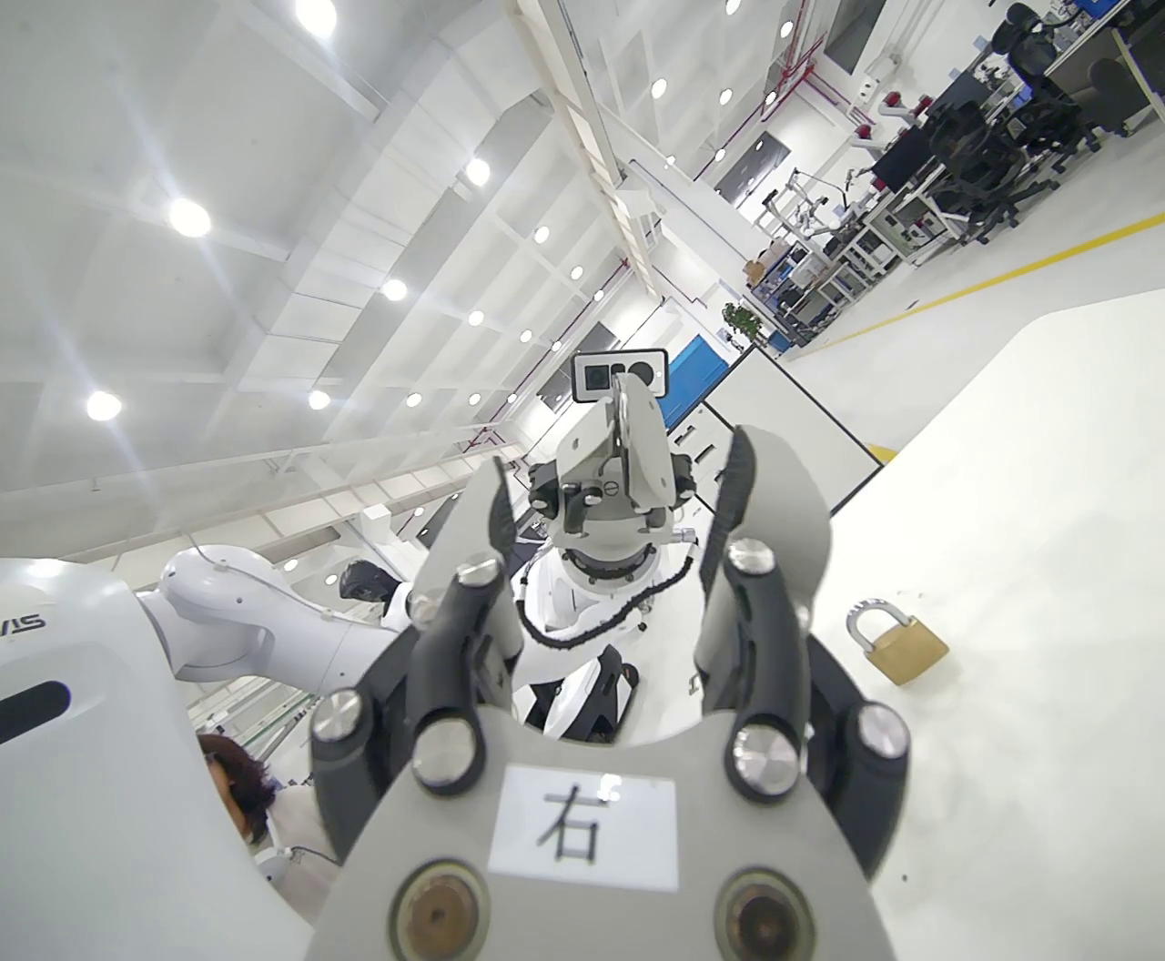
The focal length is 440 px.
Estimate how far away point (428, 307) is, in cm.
430.5
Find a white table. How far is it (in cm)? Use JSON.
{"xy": [1028, 509], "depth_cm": 30.5}
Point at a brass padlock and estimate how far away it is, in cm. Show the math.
Pixel: (895, 642)
Endpoints: (869, 661), (913, 617)
Span in the image = sqrt((913 - 869)^2 + (661 - 617)^2) = 62 px
Physical span ≈ 4.2 cm
Distance from the camera = focal length * physical span / span in the image = 440 * 4.2 / 62 = 29.8 cm
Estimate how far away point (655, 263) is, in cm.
607.5
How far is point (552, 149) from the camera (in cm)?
402.1
